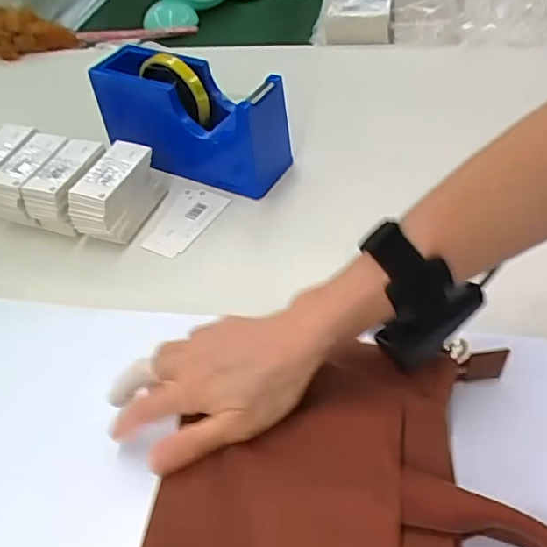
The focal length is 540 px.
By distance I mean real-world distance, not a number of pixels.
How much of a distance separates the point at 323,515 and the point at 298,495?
1.6 cm

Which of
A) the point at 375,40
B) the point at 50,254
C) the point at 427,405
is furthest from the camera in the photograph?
the point at 375,40

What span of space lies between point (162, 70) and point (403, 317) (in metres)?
0.36

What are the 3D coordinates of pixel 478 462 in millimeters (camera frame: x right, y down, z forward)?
(134, 124, 351)

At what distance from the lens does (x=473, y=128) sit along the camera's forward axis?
2.931ft

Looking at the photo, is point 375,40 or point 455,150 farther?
point 455,150

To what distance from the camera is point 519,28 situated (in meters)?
0.73

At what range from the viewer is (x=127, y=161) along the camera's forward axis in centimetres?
51.4

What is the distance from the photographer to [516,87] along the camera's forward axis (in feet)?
2.56

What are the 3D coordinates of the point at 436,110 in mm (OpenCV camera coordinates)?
(259, -259, 855)

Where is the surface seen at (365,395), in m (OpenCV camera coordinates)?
(0.057, 0.076, 0.332)

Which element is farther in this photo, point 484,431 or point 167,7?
point 167,7

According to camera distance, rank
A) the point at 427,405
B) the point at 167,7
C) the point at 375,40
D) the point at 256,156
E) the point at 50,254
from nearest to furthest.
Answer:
the point at 427,405
the point at 50,254
the point at 256,156
the point at 375,40
the point at 167,7

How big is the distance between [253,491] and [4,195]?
0.38 metres

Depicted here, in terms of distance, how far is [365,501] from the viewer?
0.29m

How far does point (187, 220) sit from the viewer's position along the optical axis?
1.762ft

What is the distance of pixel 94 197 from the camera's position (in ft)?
1.59

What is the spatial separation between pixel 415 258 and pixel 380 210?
753 millimetres

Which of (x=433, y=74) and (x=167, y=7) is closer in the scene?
(x=433, y=74)

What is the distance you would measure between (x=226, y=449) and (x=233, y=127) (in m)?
0.34

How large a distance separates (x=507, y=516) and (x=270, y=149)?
0.42 meters

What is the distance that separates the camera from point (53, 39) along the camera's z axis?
0.80 m

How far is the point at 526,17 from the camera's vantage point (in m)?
0.72
